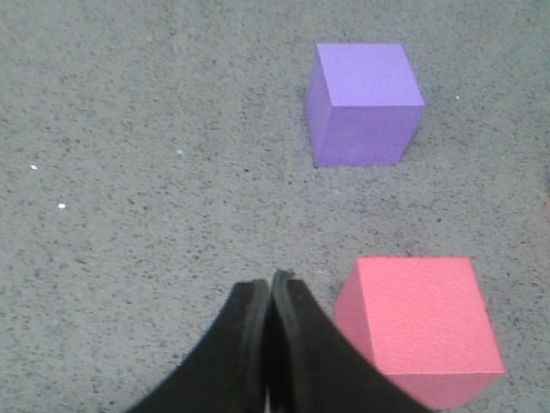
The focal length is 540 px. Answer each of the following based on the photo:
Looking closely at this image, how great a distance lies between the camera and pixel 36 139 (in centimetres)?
37.1

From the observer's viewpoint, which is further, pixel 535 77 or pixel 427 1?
pixel 427 1

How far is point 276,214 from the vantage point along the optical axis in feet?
1.166

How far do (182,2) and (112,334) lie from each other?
0.308 meters

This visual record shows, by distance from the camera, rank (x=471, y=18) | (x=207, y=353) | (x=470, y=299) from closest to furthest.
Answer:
(x=207, y=353) → (x=470, y=299) → (x=471, y=18)

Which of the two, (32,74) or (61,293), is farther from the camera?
(32,74)

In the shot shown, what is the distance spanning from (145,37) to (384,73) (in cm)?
20.6

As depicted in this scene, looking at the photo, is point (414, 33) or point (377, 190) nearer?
point (377, 190)

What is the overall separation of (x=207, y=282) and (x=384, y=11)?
320 millimetres

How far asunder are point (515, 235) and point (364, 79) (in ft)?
0.475

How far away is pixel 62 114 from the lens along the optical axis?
0.386 meters

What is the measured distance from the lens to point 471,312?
0.864 ft

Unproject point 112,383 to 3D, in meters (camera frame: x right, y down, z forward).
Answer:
(-0.084, 0.091, 0.284)

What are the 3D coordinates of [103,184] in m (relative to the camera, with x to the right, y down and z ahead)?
(-0.112, -0.014, 0.355)

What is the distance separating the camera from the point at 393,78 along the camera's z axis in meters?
0.357

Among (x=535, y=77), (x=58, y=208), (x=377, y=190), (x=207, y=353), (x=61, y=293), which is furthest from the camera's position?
(x=535, y=77)

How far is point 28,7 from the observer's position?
452mm

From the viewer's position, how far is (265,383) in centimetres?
10.3

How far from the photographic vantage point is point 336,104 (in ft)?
1.102

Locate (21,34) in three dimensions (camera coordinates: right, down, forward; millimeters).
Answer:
(-202, -137, 431)

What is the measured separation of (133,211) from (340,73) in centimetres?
16.1

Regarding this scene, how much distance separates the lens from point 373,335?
251 mm

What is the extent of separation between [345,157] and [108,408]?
0.705 feet
